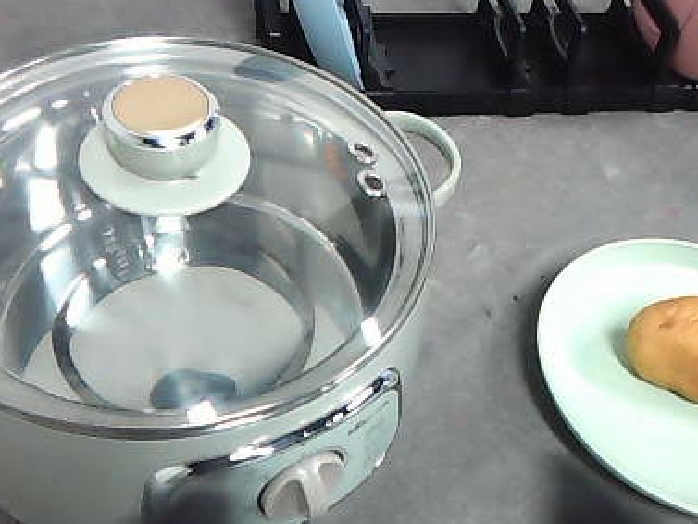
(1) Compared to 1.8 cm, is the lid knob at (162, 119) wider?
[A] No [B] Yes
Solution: [B]
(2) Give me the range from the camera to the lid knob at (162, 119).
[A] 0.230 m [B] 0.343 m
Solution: [B]
